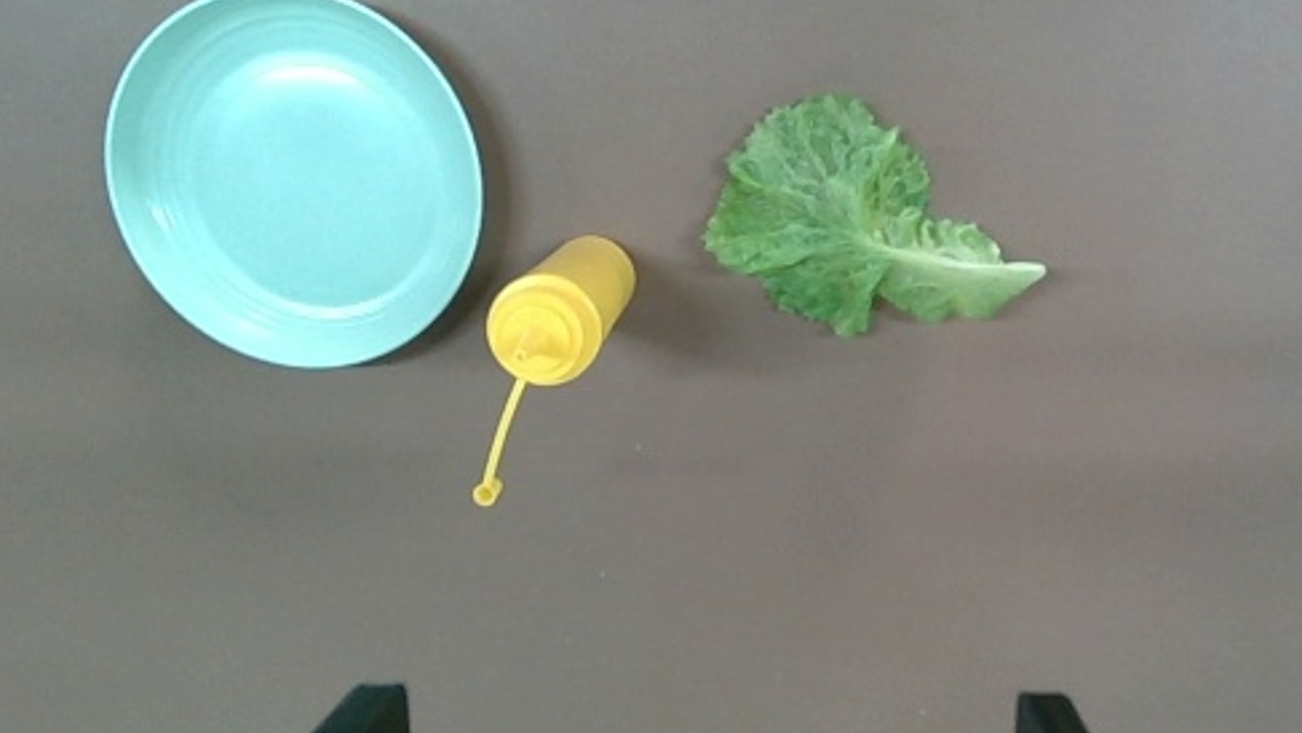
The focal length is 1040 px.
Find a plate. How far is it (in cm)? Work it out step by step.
Pixel: (292, 159)
Endpoints: (108, 175), (479, 175)
Span in pixels = 479 − 108 = 371 px
Real span ≈ 19.5 cm
Distance from the camera = focal length × real span / span in pixels = 1040 × 19.5 / 371 = 54.7 cm
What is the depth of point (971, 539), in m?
0.604
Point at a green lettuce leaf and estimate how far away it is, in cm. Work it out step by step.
Pixel: (822, 215)
Endpoints: (747, 139), (941, 319)
Span in pixels = √((941 − 747)² + (319 − 139)²) = 265 px
Real span ≈ 14.1 cm
Distance from the camera = focal length × real span / span in pixels = 1040 × 14.1 / 265 = 55.3 cm
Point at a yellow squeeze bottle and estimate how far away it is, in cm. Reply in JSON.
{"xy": [554, 314], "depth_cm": 42.2}
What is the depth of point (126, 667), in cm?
63.4
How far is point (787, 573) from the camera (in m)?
0.611
